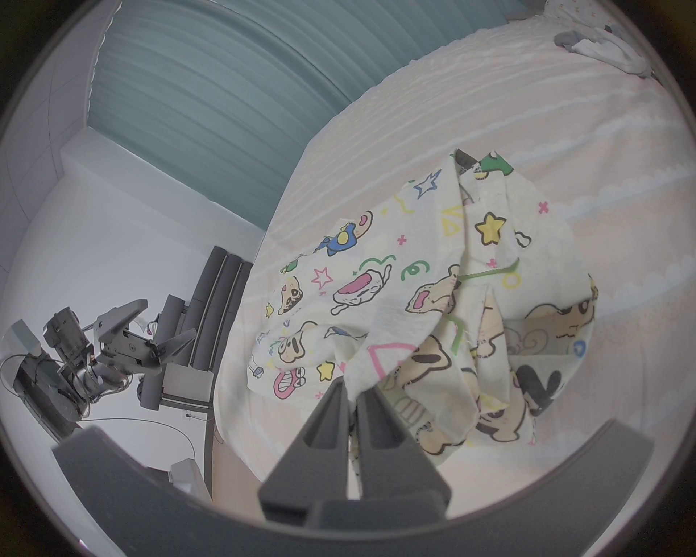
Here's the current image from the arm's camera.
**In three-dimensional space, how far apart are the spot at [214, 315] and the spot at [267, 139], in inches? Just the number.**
63.6

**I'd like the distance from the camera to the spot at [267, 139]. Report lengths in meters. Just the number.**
1.230

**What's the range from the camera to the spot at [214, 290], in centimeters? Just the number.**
158.5

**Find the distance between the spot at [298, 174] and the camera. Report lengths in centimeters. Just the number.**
74.0

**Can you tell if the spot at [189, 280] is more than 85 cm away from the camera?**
Yep

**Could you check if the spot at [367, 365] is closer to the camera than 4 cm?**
Nope

